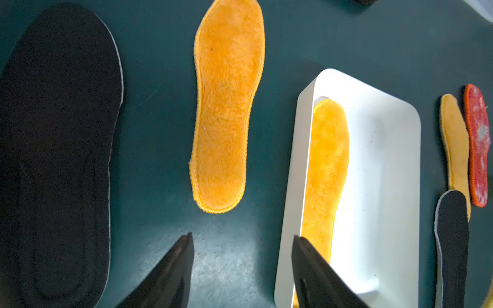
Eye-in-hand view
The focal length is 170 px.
1. In which direction, right or left, would the black insole at 58,160 travel across the frame if it were taken away from the middle?
left
2. If this photo were flipped top to bottom, would the loose orange insole at 226,106 appear to the right or left of the black insole at 58,160?
right
